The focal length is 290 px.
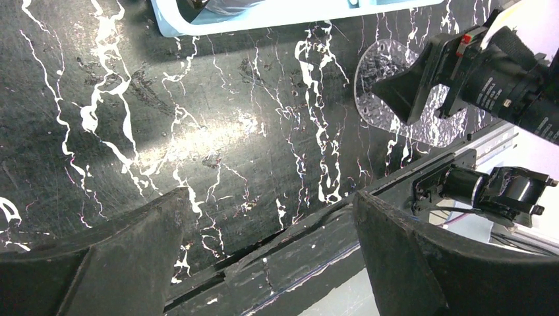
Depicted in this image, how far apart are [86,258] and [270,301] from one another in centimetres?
35.0

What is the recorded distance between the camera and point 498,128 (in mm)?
622

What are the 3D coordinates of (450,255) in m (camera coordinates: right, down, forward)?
(0.042, 0.023, 0.068)

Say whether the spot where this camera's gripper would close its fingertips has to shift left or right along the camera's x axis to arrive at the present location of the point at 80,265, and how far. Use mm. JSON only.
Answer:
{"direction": "left", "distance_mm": 43}

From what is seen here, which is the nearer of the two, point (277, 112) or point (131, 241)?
point (131, 241)

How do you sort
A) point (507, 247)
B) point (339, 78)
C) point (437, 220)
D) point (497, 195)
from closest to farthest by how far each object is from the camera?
point (339, 78)
point (497, 195)
point (437, 220)
point (507, 247)

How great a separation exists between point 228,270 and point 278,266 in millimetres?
80

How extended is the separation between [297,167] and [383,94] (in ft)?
0.462

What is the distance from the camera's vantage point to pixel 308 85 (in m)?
0.330

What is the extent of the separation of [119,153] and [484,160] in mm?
710

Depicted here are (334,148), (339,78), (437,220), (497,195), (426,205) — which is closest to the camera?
(339,78)

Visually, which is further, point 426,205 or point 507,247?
point 507,247

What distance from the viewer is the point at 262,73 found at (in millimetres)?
296

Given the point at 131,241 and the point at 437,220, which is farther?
the point at 437,220

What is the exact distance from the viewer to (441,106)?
315mm

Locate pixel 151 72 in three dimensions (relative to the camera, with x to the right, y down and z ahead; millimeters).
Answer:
(-105, -75, 242)

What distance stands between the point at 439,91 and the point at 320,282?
35.7 cm

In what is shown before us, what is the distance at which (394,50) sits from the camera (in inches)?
15.39

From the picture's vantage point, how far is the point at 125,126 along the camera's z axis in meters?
0.241

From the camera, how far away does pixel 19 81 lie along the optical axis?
7.85 inches

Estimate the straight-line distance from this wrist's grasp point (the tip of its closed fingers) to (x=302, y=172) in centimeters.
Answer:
20.8

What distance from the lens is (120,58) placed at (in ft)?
0.748

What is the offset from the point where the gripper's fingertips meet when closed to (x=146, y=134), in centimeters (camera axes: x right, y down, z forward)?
(-11.1, -4.1, 10.2)

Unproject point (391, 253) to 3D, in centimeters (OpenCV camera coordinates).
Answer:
(4.2, 3.3, 10.1)

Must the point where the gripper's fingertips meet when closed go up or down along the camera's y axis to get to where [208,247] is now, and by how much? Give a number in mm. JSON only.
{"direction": "down", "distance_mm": 76}

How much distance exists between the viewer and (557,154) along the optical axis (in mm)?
618

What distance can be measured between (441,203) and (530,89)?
0.352 meters
